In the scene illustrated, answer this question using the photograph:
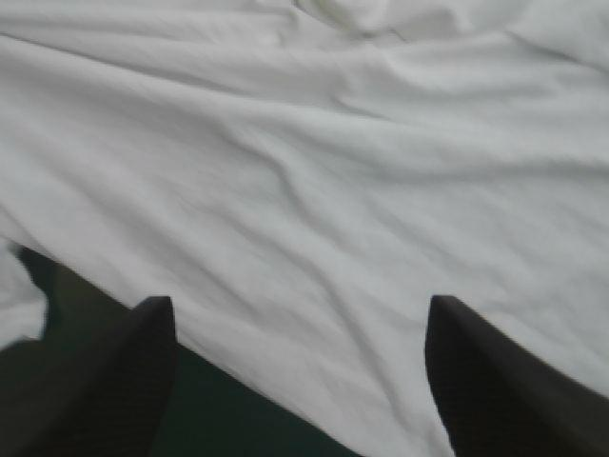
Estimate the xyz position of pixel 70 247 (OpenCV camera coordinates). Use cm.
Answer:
(-11.9, 2.2, 24.6)

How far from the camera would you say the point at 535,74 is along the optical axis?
237 millimetres

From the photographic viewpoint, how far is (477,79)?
23.8 cm

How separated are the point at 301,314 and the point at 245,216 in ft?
0.197

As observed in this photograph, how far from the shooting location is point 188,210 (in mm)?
244

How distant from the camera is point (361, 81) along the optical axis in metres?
0.238

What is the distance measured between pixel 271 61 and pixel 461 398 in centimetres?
18.4

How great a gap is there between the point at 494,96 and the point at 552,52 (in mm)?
35

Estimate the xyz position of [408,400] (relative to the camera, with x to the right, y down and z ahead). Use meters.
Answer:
(0.058, 0.106, 0.256)

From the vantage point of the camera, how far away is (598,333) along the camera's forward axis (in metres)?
0.256

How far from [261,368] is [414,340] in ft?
0.274

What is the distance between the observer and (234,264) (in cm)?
24.7

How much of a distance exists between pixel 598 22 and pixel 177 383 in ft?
0.939

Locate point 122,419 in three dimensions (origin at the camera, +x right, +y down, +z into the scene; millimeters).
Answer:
(-33, 40, 88)

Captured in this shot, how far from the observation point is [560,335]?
25.5 centimetres

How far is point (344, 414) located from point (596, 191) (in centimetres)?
17.6

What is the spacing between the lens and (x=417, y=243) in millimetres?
250

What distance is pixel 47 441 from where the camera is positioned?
62 millimetres
